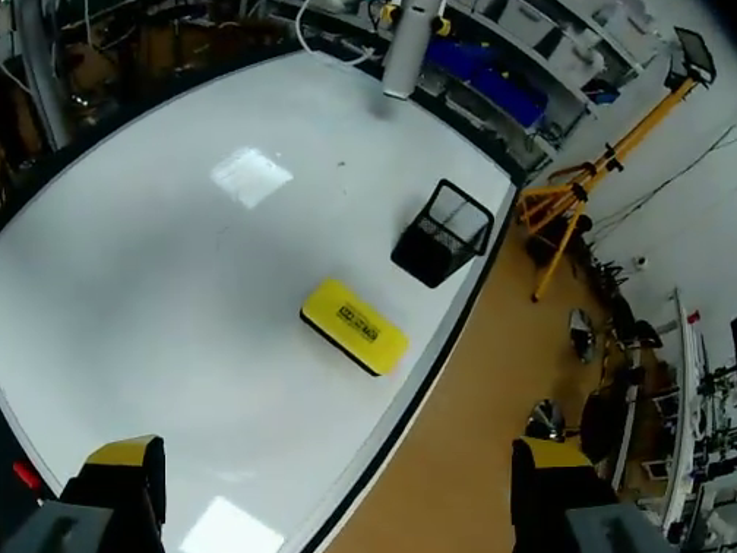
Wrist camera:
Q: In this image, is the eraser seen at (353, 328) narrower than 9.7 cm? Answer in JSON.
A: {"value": true}
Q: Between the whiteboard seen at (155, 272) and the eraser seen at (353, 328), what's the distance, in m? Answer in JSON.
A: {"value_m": 0.224}
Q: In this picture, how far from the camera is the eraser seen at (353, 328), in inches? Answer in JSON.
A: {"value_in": 12.0}
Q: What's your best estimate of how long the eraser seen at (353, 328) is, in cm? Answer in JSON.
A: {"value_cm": 11.2}
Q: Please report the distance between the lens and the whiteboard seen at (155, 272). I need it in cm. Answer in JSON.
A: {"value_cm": 29.6}
